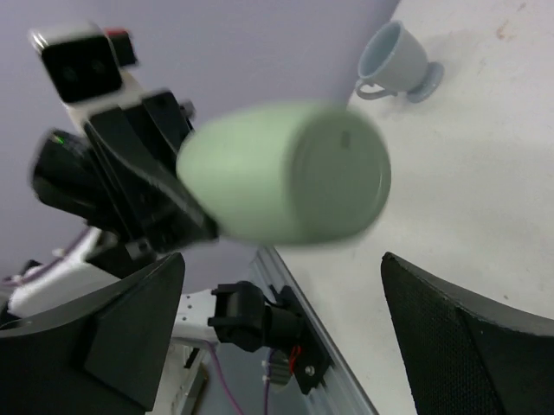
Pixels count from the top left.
Determine how far the end effector tips are from the light blue mug near (x=393, y=64). Report lengths in centimeters.
39.9
distance from fingertips to the green mug near (x=286, y=173)? Report lengths in centimeters.
4.8
